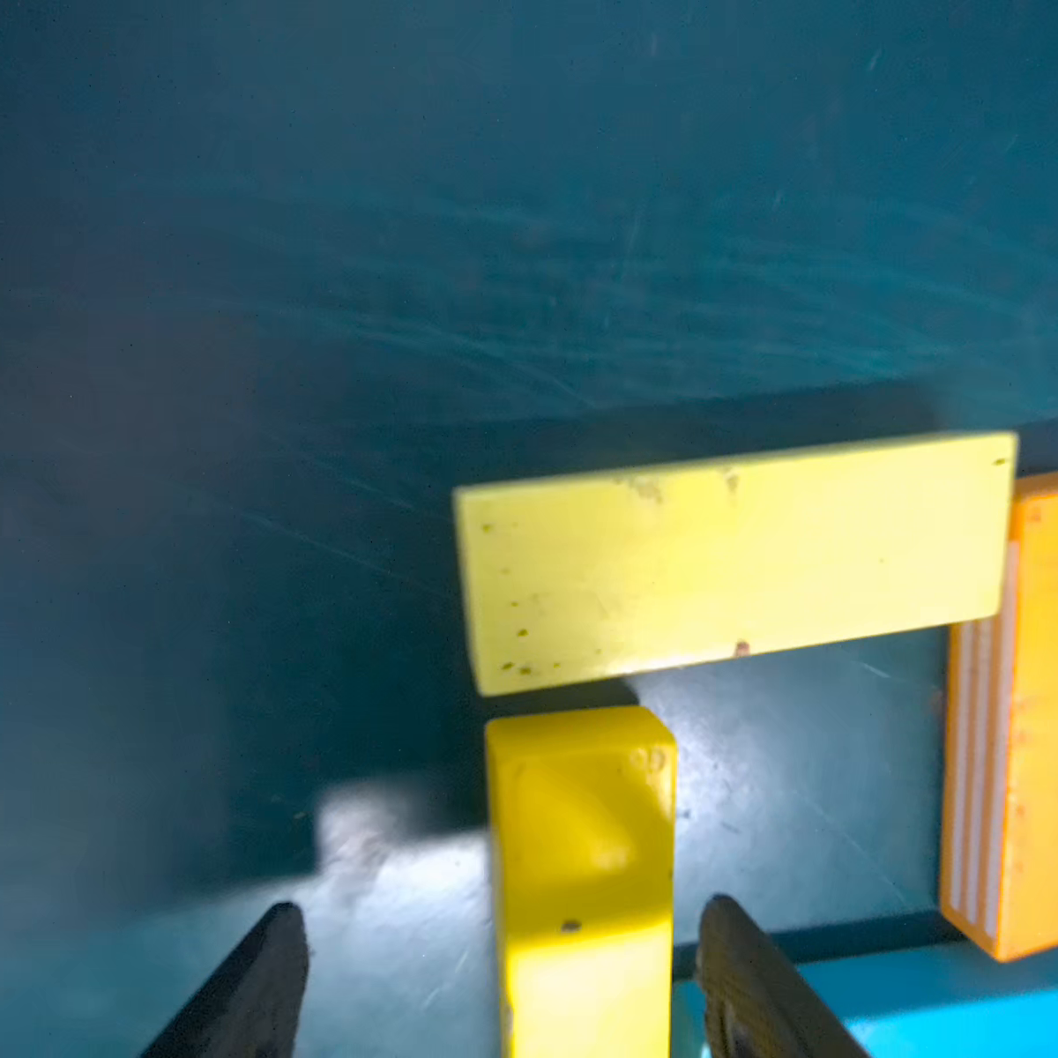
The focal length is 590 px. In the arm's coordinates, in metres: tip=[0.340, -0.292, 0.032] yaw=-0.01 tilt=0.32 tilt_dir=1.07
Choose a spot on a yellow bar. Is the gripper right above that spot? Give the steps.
Yellow bar: pixel (679, 563)
Going straight down, the gripper lands at: (500, 887)
Error right in the picture ~ 0.028 m
Error up in the picture ~ 0.049 m
Picture right, in the arm's axes = (cos(yaw), sin(yaw)) = (cos(-0.01), sin(-0.01)) = (1.000, -0.010)
Picture up, in the arm's axes = (-sin(yaw), cos(yaw)) = (0.010, 1.000)
Move = error right * picture right + error up * picture up = 0.028 * (1.000, -0.010) + 0.049 * (0.010, 1.000) = (0.028, 0.049) m
Goal = tip + move = (0.340, -0.292) + (0.028, 0.049) = (0.368, -0.243) m
Length of the move = sqrt(0.028**2 + 0.049**2) = 0.056 m
Lined up (within 0.02 m)? 0.056 >= 0.02, so no
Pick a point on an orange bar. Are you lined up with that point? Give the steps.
Orange bar: pixel (1049, 681)
Going straight down, the gripper lands at: (500, 887)
Error right in the picture ~ 0.100 m
Error up in the picture ~ 0.028 m
Picture right, in the arm's axes = (cos(yaw), sin(yaw)) = (cos(-0.01), sin(-0.01)) = (1.000, -0.010)
Picture up, in the arm's axes = (-sin(yaw), cos(yaw)) = (0.010, 1.000)
Move = error right * picture right + error up * picture up = 0.100 * (1.000, -0.010) + 0.028 * (0.010, 1.000) = (0.100, 0.027) m
Goal = tip + move = (0.340, -0.292) + (0.100, 0.027) = (0.440, -0.265) m
Length of the move = sqrt(0.100**2 + 0.027**2) = 0.104 m
Lined up (within 0.02 m)? 0.104 >= 0.02, so no
